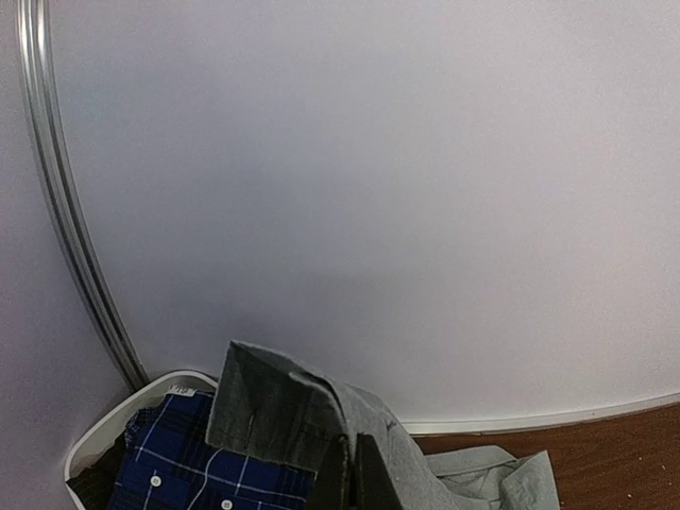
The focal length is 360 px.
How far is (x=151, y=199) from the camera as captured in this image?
358 millimetres

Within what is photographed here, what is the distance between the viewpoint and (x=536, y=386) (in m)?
0.500

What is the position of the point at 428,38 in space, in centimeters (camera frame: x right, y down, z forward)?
(7.1, -20.2, 26.9)

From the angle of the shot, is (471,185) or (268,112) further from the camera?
(471,185)

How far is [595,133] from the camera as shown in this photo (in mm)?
300

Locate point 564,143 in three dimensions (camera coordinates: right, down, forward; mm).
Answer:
(224, -127, 310)

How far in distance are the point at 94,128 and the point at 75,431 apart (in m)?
0.409

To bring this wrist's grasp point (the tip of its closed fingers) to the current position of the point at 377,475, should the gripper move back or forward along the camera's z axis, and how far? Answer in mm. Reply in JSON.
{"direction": "back", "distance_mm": 23}

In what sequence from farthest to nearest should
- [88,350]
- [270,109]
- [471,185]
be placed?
[88,350], [471,185], [270,109]

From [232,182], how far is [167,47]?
158 mm

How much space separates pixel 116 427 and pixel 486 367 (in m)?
0.552

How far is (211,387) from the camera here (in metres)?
0.487

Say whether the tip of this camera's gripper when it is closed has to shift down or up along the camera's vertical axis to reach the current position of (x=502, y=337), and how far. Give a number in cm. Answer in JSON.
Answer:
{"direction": "down", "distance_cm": 4.3}

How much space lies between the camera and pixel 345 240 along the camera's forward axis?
0.381m

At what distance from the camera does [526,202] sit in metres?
0.347

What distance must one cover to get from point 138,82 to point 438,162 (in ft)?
1.039

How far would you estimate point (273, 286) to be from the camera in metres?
0.415

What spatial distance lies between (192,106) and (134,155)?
93 mm

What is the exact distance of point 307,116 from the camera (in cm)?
31.2

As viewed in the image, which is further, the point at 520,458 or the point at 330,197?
the point at 520,458

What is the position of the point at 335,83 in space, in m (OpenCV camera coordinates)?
(-0.013, -0.166, 0.295)

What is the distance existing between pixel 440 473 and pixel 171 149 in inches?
21.00

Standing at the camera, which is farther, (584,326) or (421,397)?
(421,397)

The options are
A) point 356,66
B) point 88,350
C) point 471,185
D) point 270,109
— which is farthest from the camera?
point 88,350

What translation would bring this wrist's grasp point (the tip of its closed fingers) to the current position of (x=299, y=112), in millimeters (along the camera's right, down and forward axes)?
(-48, -197, 217)

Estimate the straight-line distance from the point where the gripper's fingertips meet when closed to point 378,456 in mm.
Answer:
17

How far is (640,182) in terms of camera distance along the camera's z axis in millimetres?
321
